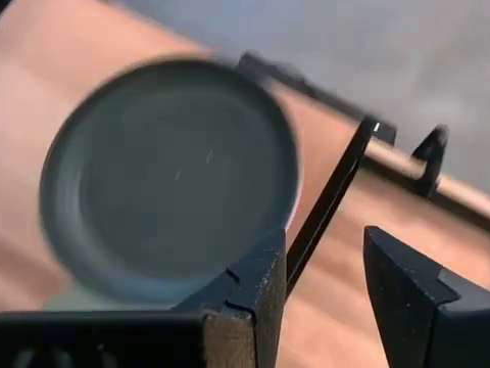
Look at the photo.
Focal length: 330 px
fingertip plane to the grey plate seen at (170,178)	15 cm
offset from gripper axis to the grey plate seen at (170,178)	left by 11 cm and down by 3 cm
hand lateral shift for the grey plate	left by 11 cm
